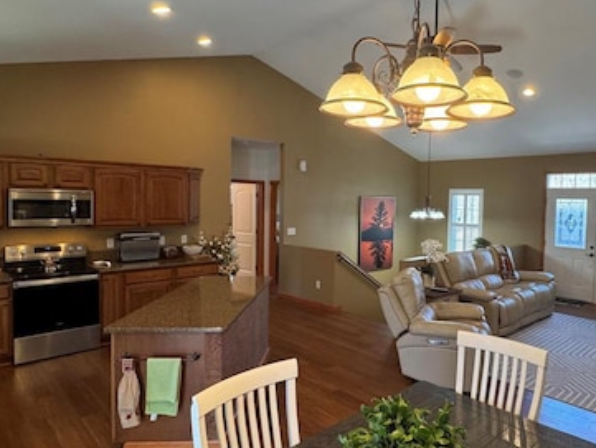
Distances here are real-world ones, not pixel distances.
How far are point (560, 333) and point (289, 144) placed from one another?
4.87 metres

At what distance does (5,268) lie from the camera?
514cm

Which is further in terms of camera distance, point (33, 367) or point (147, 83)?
point (147, 83)

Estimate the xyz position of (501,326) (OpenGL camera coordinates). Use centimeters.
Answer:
(253, -127, -528)

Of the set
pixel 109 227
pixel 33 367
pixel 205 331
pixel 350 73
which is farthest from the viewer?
pixel 109 227

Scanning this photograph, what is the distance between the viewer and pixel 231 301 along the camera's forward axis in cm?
359

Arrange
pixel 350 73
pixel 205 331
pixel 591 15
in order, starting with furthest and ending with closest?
pixel 591 15, pixel 205 331, pixel 350 73

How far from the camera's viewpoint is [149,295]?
5.50 meters

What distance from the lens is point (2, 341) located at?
185 inches

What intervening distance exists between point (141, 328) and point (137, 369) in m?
0.32

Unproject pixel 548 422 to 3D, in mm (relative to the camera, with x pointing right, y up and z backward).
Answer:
(1948, -1536, -3247)

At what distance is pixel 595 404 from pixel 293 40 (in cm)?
530

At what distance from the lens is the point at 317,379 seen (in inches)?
165

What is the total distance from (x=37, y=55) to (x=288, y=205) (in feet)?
12.4

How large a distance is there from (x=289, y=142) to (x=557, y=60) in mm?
4099

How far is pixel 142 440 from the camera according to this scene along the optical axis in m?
3.09

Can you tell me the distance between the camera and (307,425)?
11.0 ft

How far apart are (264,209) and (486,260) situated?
385cm

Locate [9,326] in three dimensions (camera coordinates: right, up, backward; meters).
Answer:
(-2.58, -0.94, -4.72)

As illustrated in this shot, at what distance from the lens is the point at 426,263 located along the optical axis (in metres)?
6.06

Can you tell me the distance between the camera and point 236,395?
1.72 m

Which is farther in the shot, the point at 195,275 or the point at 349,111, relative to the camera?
the point at 195,275

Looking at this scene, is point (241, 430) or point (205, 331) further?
point (205, 331)
